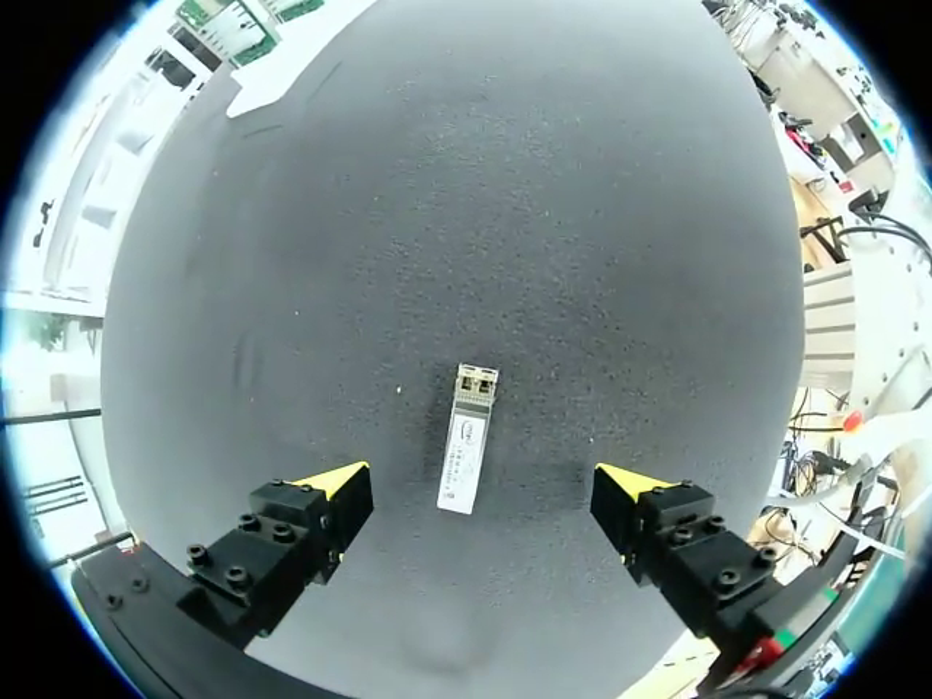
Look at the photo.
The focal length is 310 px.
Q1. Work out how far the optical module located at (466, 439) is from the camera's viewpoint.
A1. 10.4 centimeters

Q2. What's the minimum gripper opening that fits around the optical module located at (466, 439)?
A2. 1.4 centimeters

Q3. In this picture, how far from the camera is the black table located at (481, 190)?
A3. 11.4 centimeters

